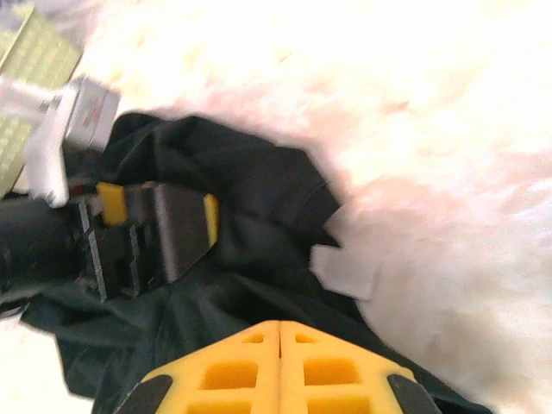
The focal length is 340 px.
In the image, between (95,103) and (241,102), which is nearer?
(95,103)

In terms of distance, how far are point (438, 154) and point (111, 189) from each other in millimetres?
229

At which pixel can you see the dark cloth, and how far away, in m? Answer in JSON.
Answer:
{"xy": [260, 197], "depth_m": 0.270}

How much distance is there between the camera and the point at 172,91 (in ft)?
1.333

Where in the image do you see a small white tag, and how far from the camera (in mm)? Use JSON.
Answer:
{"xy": [345, 269], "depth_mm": 252}

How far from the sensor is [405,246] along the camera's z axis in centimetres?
24.0

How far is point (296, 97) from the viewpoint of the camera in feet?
1.071

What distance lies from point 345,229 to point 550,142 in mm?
149

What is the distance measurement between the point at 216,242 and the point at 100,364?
0.501 ft

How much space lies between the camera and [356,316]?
23.5cm

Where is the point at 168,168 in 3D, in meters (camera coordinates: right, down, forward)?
(-0.092, -0.036, 0.290)

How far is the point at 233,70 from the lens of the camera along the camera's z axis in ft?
1.234

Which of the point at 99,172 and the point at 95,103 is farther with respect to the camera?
the point at 99,172

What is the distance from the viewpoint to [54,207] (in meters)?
0.196

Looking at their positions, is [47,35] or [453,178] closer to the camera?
[453,178]

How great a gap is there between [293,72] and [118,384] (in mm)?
322

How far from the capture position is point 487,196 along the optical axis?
23.0 centimetres

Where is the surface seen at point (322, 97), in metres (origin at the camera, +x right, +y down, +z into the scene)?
(0.043, -0.105, 0.314)

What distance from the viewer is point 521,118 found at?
0.780 feet
